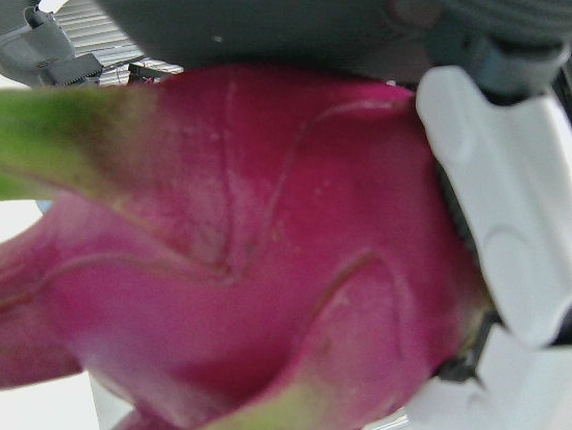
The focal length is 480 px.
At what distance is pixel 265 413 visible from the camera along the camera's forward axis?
0.084 metres

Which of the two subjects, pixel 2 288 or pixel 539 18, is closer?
pixel 539 18

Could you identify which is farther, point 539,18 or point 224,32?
point 224,32

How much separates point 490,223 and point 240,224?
4.1 centimetres

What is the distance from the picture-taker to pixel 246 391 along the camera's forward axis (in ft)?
0.290

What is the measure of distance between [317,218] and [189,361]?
34 mm

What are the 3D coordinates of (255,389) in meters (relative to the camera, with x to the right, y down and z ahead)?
(-0.005, 0.032, 0.088)

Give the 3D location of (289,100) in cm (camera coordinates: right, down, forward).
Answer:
(0.1, -2.1, 8.7)

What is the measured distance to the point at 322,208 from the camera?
84mm

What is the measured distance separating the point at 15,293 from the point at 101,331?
0.020 meters

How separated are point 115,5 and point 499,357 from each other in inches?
3.43

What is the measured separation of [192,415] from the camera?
0.092 m

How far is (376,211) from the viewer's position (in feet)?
0.280

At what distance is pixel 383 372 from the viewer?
8.8cm

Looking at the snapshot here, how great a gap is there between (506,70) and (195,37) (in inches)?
2.10

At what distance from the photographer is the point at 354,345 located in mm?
85

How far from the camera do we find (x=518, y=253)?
7.3 centimetres

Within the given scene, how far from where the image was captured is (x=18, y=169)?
3.31 inches

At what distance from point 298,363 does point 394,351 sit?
0.018 metres

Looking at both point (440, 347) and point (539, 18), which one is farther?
point (440, 347)

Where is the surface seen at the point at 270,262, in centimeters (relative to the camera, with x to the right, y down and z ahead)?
(-0.3, 0.8, 8.4)
